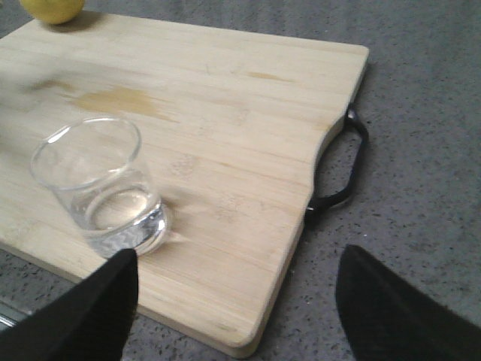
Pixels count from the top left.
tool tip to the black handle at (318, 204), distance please 108 mm
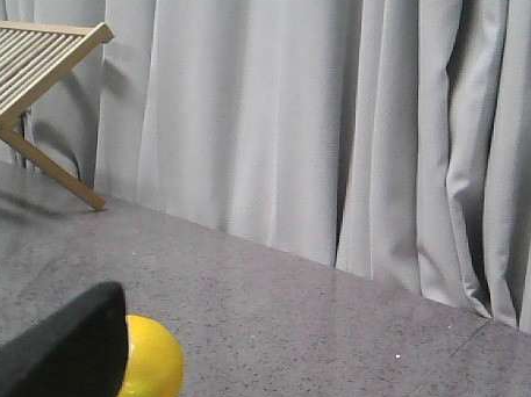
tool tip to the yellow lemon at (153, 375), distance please 244 mm
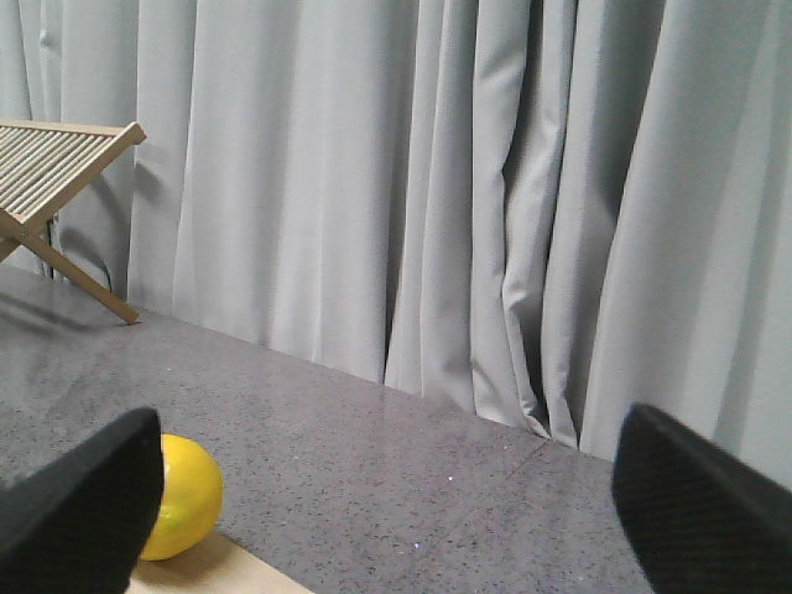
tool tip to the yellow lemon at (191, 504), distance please 245 mm
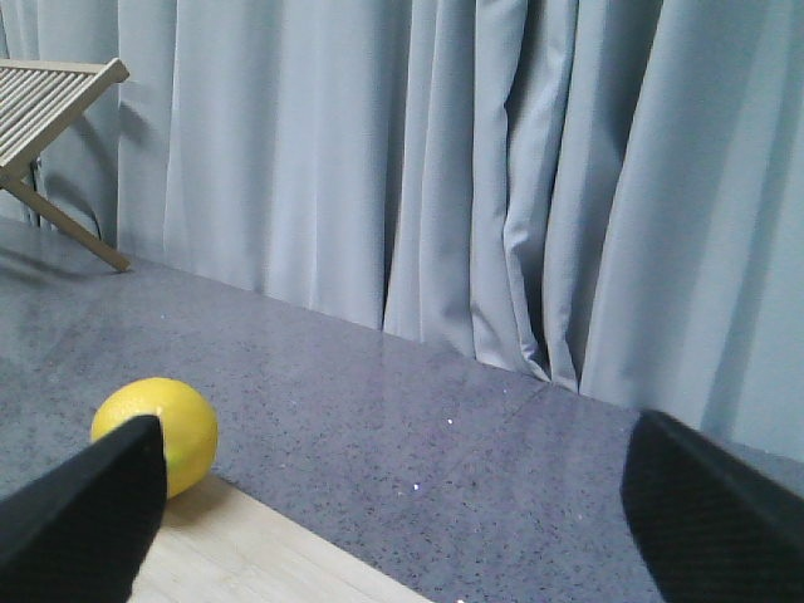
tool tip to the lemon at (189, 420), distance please 242 mm
